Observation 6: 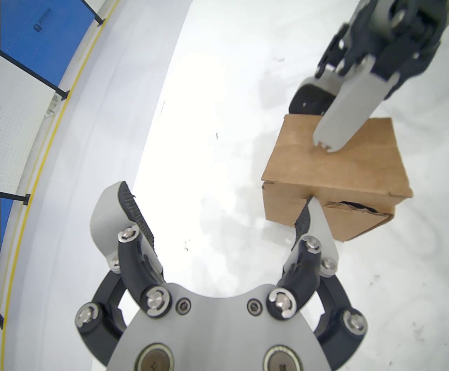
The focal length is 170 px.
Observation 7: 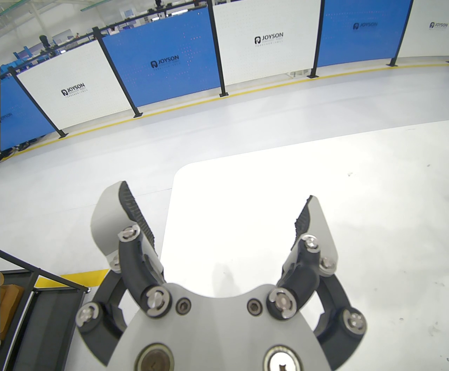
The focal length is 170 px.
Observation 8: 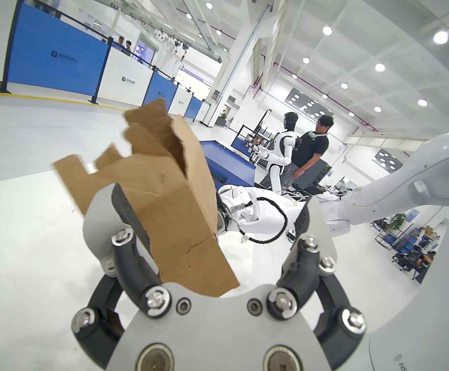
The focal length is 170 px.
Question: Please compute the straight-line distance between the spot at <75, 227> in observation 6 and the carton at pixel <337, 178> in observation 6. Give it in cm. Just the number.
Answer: 183.8

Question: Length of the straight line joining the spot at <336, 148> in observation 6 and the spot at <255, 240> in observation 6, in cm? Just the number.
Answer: 13.8

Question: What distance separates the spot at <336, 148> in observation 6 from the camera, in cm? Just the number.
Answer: 10.9

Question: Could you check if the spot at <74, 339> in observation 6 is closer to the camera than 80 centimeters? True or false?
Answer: False.

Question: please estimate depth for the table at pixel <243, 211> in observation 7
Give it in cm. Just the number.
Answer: 32.0

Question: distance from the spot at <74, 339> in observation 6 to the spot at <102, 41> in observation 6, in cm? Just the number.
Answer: 330.8

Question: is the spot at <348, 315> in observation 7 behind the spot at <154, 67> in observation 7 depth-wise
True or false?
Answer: False.

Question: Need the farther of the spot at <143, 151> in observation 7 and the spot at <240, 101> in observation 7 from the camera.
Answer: spot at <240, 101> in observation 7

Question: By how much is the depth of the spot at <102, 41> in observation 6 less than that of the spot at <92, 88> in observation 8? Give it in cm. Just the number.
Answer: 68.9

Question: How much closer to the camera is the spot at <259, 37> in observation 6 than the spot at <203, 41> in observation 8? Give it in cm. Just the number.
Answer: 542.3

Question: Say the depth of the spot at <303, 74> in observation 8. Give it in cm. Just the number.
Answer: 633.6

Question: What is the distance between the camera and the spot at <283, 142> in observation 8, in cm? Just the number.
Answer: 219.2

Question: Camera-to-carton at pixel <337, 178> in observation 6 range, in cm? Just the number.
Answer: 10.1

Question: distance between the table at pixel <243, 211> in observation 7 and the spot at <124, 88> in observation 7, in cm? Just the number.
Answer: 296.7

